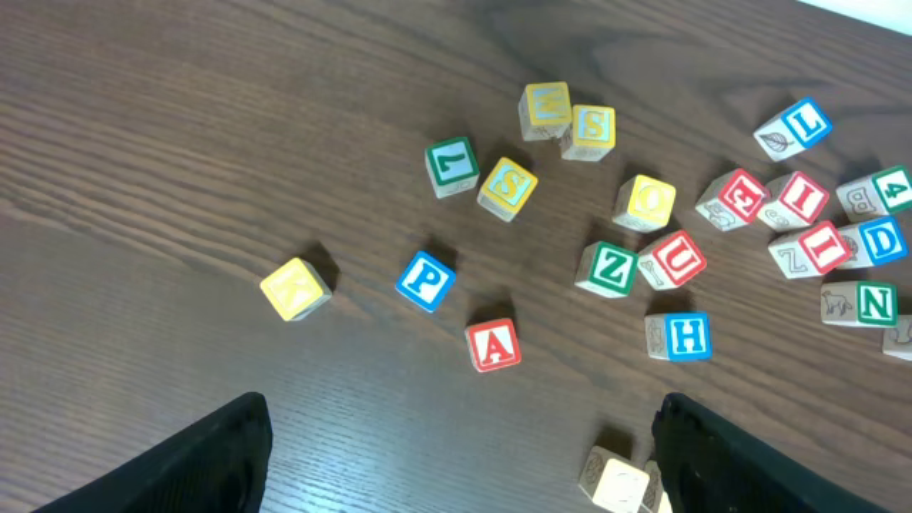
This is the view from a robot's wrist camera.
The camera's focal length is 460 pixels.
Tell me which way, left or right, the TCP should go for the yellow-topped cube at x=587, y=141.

Right

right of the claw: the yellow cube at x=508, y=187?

Yes

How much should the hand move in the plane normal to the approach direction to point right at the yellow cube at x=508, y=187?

Right by 1.3 in; down by 0.9 in

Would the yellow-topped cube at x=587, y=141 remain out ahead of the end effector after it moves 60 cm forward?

No

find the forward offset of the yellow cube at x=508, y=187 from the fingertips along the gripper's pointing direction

~9.2 in

